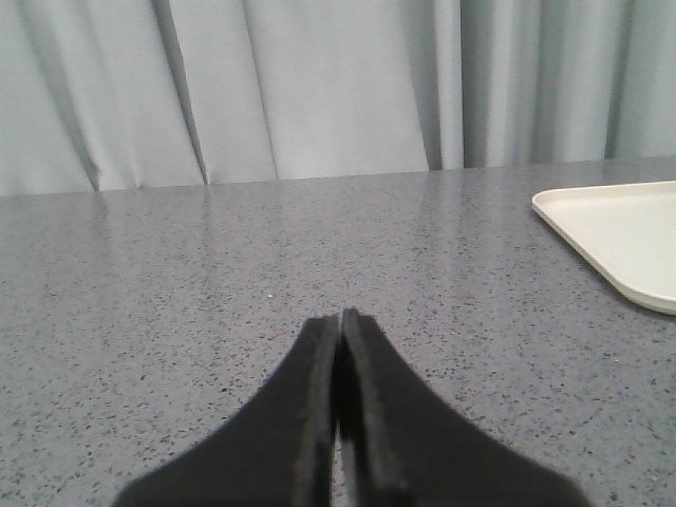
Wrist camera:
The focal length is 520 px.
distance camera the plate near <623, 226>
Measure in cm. 41.8 cm
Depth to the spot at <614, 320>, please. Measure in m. 0.297 m
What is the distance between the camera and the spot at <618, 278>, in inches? 12.4 in
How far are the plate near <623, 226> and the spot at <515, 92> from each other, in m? 0.267 m
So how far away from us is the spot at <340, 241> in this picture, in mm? 441 mm
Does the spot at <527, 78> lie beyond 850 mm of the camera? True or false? false
